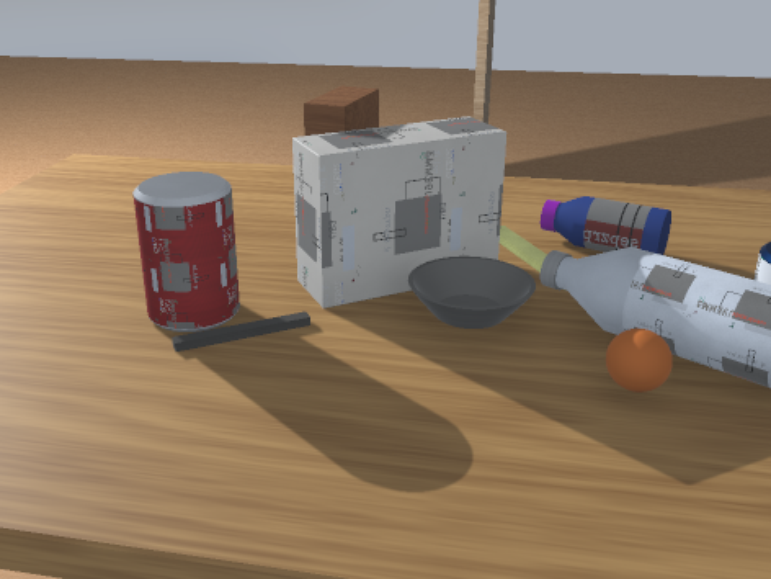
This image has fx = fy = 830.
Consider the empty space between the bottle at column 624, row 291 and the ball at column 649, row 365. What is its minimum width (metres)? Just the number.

0.016

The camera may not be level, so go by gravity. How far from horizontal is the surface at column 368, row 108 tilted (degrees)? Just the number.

90

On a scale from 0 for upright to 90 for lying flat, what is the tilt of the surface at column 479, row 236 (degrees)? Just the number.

0

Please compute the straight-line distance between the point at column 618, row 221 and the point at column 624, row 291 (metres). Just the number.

0.174

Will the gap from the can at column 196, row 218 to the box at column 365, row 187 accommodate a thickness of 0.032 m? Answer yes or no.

Yes.

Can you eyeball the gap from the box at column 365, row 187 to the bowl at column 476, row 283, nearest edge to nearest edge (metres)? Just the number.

0.005

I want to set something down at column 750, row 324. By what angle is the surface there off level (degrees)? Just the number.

58

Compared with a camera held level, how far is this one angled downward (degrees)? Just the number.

25

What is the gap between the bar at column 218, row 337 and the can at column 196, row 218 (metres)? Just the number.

0.011

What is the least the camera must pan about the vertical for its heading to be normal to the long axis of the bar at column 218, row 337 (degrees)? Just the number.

25

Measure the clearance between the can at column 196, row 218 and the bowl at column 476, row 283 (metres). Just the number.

0.137

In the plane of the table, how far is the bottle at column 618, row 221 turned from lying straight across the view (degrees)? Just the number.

29

